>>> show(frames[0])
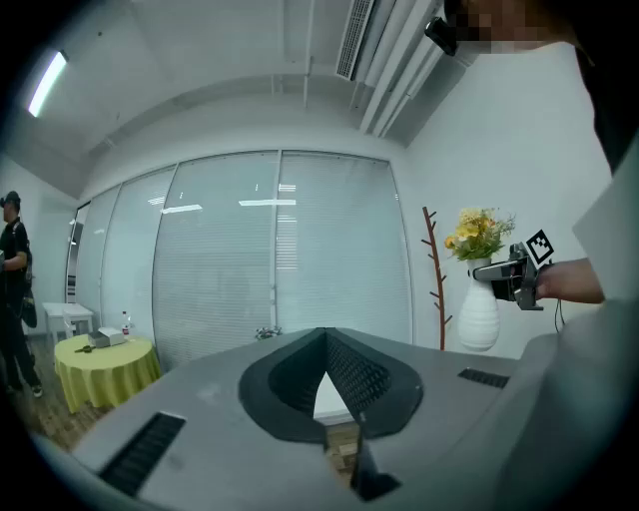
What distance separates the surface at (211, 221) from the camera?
The surface at (211, 221) appears at a camera distance of 967 millimeters.
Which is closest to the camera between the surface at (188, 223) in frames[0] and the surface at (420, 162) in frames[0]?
Between the surface at (188, 223) in frames[0] and the surface at (420, 162) in frames[0], the one that comes first in depth is the surface at (188, 223) in frames[0].
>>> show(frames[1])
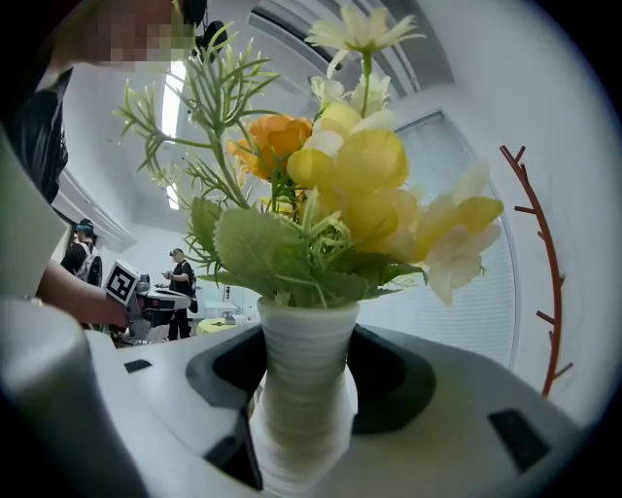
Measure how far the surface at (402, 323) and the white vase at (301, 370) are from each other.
The straight-line distance between the surface at (402, 323) and the white vase at (301, 370) is 814 millimeters.
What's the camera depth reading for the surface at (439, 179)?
In camera coordinates, the surface at (439, 179) has a depth of 582 millimeters.
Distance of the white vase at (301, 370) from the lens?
In camera coordinates, the white vase at (301, 370) has a depth of 74 millimeters.
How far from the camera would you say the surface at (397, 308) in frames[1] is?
The camera sees the surface at (397, 308) in frames[1] at a depth of 687 millimeters.
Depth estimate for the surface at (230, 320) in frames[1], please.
The range from the camera to the surface at (230, 320) in frames[1] is 1520 millimeters.
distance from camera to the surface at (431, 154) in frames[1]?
The picture puts the surface at (431, 154) in frames[1] at a depth of 611 millimeters.
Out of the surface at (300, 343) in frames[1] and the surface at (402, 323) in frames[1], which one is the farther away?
Checking the surface at (300, 343) in frames[1] against the surface at (402, 323) in frames[1], the farther from the camera turns out to be the surface at (402, 323) in frames[1].
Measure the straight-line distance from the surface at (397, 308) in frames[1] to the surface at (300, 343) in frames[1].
From the surface at (397, 308) in frames[1] to the surface at (300, 343) in frames[1] it is 816 millimeters.
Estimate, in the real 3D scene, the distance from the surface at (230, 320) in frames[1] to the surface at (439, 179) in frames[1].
A straight line from the surface at (230, 320) in frames[1] to the surface at (439, 179) in frames[1] would be 2247 millimeters long.
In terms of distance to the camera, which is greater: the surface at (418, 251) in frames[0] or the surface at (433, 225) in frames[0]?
Comparing the surface at (418, 251) in frames[0] with the surface at (433, 225) in frames[0], the object at greater depth is the surface at (418, 251) in frames[0].
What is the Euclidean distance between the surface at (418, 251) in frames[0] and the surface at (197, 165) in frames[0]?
The vector from the surface at (418, 251) in frames[0] to the surface at (197, 165) in frames[0] has a length of 2049 millimeters.
